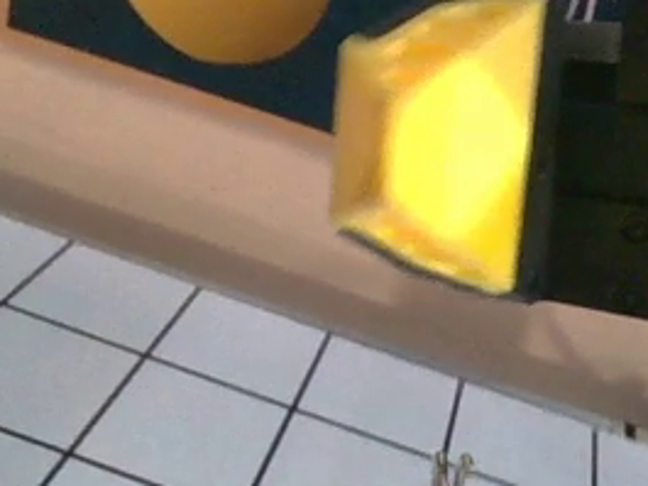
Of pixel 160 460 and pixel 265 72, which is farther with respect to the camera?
pixel 265 72

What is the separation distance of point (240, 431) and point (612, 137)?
435mm

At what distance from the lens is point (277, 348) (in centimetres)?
67.5

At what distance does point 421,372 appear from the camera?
2.257 feet

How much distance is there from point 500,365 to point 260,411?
23.9cm

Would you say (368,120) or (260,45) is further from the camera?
(260,45)

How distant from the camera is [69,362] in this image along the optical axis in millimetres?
614

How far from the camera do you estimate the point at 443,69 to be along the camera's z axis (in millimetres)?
148

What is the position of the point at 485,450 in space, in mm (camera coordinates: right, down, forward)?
(106, 135, 631)

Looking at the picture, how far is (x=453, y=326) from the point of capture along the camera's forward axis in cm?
77.0

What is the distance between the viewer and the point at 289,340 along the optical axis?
687mm

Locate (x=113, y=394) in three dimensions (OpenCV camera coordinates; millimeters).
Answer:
(-124, 90, 597)

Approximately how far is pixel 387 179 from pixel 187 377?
50.3cm

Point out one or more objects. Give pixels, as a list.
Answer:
- keyring (451,482)

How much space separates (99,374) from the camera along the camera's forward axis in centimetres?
60.9

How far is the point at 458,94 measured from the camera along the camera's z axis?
6.05 inches

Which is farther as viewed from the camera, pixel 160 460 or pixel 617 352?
pixel 617 352

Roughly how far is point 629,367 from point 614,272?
0.582 metres
